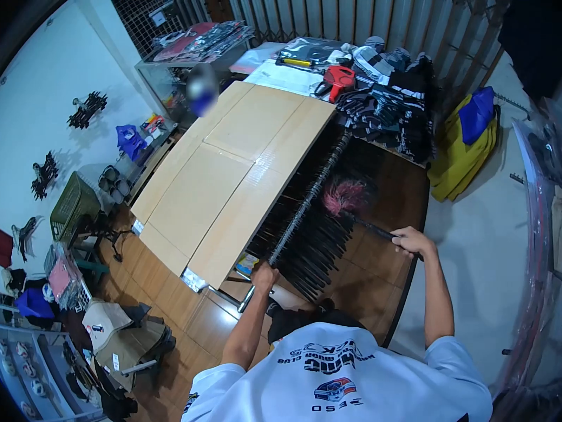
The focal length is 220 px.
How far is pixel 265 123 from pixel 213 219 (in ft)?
1.279

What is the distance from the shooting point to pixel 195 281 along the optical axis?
1.883 feet

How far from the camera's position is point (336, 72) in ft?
2.422

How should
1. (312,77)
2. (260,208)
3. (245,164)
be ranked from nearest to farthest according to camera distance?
1. (260,208)
2. (245,164)
3. (312,77)

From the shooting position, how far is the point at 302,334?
0.481 metres

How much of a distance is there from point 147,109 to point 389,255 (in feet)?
8.444

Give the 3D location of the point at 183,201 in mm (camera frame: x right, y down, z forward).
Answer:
(-320, -31, 658)

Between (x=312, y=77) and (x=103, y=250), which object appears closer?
(x=312, y=77)

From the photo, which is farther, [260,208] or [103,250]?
[103,250]

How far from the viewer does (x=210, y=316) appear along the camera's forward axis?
4.713 feet

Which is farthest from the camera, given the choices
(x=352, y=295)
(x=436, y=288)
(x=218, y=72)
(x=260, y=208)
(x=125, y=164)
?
(x=125, y=164)

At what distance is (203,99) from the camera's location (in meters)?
1.265

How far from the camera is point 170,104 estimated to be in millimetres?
1753

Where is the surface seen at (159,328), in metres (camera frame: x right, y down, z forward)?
(-1.019, 0.960, 1.381)

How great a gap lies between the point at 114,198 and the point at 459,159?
2.655 meters

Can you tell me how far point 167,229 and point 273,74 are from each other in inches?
31.37

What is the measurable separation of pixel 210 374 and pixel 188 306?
1.421m

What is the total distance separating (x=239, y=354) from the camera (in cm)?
39.1

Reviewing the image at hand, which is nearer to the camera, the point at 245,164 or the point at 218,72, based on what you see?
the point at 245,164

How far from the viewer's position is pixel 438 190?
3.590ft

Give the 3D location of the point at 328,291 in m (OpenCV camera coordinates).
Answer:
(0.332, 0.563, 1.422)

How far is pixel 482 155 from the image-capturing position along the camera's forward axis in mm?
698

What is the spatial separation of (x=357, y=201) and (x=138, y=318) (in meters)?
1.957
